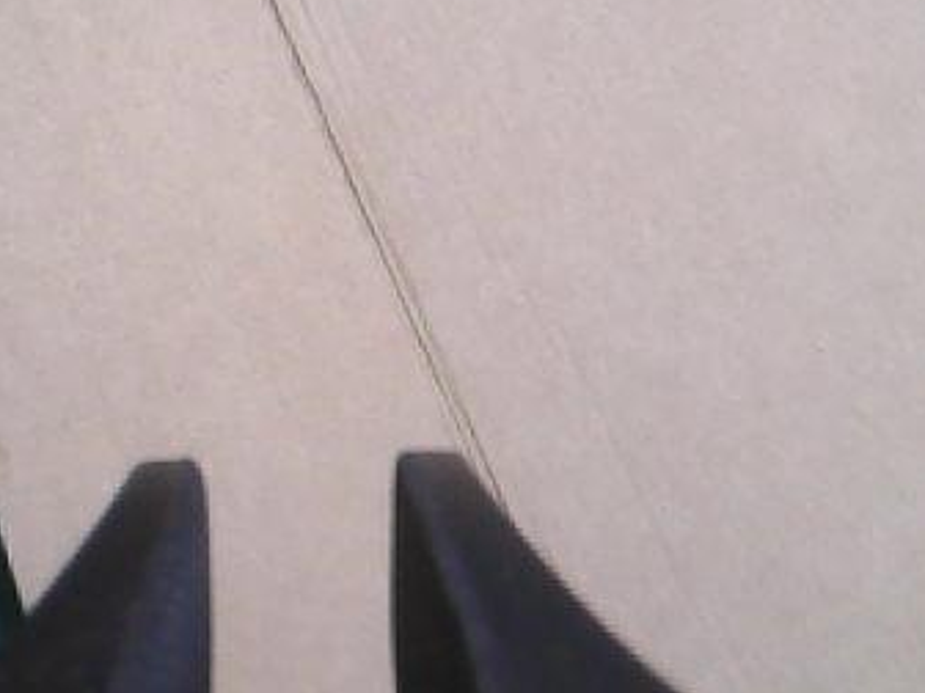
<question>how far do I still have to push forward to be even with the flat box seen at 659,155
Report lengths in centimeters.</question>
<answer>About 20.1 cm.</answer>
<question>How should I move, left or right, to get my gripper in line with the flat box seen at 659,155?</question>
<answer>Right.</answer>
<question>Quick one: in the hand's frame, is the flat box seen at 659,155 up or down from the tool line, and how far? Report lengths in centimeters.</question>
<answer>Down by 3.2 cm.</answer>
